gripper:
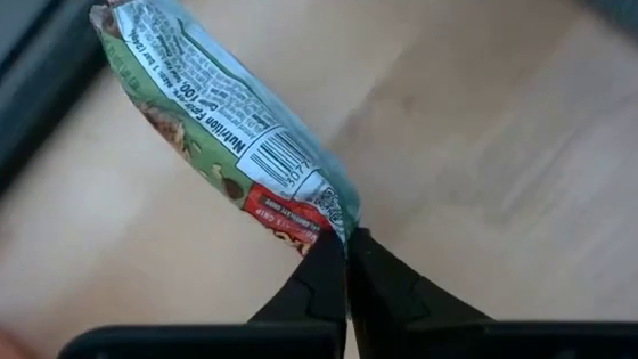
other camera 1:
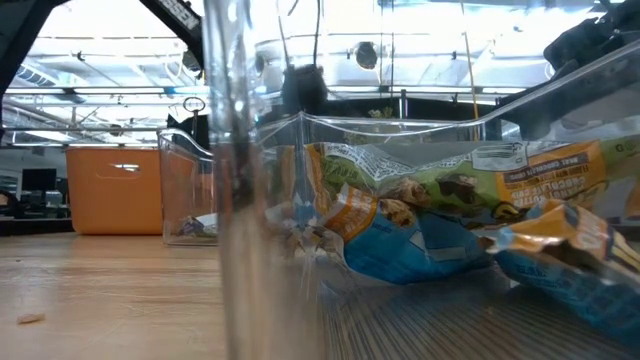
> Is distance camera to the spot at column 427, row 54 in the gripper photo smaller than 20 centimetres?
yes
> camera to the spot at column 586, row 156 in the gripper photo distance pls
about 14.1 centimetres
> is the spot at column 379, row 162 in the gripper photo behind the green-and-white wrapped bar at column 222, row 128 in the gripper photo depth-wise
yes
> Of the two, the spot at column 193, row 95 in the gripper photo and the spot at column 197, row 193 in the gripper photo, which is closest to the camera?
the spot at column 193, row 95 in the gripper photo
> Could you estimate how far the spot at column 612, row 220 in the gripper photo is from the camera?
about 13.8 centimetres
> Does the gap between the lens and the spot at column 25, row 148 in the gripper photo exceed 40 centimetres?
no
